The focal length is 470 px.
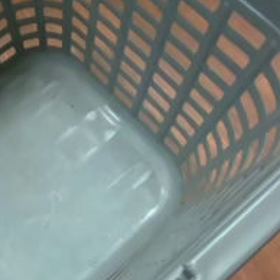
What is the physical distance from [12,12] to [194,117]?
19.3 centimetres

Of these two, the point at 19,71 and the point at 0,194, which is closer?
the point at 0,194

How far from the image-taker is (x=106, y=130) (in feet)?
1.564

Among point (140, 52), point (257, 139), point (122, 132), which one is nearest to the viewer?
point (257, 139)

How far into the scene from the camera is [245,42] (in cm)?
29.1

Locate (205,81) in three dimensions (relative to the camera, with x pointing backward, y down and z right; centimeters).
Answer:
(-35.9, -4.4, 4.7)

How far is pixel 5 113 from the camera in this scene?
46.9 cm

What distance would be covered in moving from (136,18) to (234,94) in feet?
0.335

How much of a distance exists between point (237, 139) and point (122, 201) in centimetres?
15.3

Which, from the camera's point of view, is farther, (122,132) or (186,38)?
(122,132)

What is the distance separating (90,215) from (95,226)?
0.011 meters

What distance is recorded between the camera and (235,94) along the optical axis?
329mm

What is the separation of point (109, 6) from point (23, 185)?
0.622 feet

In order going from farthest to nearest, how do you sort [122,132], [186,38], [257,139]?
[122,132]
[186,38]
[257,139]

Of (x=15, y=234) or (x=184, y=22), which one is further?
(x=15, y=234)

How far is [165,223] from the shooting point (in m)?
0.438

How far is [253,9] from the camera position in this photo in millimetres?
271

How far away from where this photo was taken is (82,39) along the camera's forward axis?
452 millimetres

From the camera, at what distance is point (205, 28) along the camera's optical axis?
13.06 inches

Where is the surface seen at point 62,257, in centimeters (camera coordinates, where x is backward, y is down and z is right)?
(-43.1, 10.9, -7.2)

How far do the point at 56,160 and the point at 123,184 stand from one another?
69 mm

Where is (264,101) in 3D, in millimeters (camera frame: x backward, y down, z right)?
(-310, -24, 77)

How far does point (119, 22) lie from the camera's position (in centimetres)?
39.9
